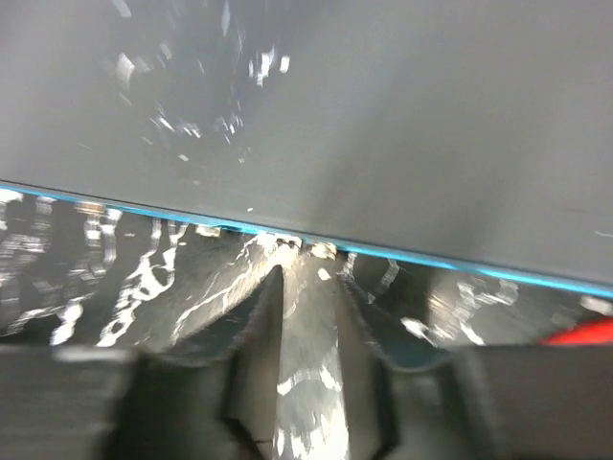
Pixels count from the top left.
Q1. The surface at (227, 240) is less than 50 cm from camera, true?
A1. Yes

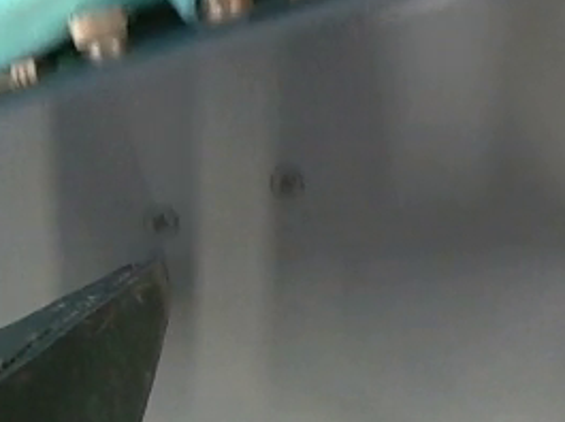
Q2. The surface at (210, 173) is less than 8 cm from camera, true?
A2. No

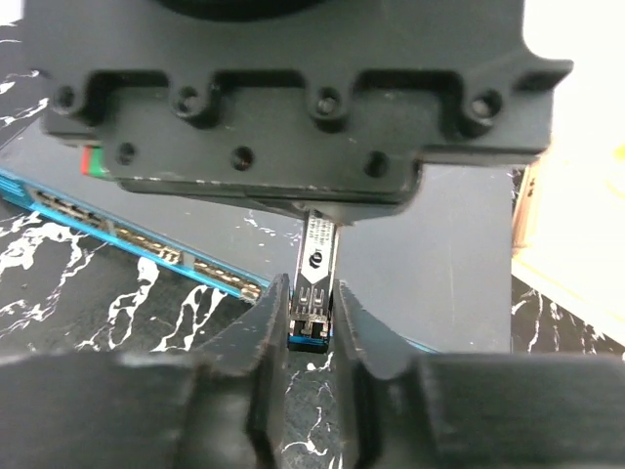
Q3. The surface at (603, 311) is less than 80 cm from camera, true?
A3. Yes

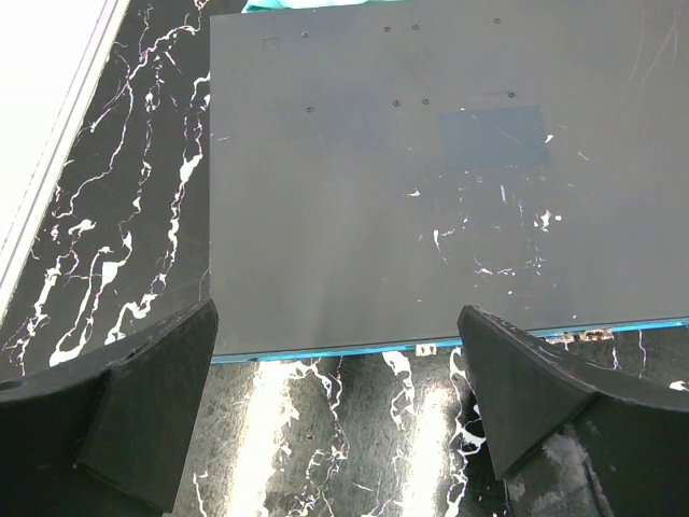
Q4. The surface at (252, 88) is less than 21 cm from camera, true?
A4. No

